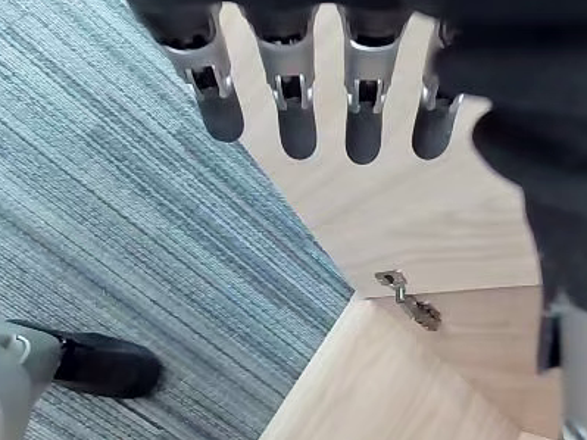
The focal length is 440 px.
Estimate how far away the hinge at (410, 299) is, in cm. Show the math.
Physical size ≈ 10.6 cm
Edge pixels: (383, 271), (438, 328)
Size in the image = √((438 - 383)² + (328 - 271)²) = 79 px
Distance = focal length × physical size / size in the image = 440 × 10.6 / 79 = 59.0 cm
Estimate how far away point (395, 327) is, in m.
0.658
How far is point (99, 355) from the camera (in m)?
0.536
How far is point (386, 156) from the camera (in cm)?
41.7
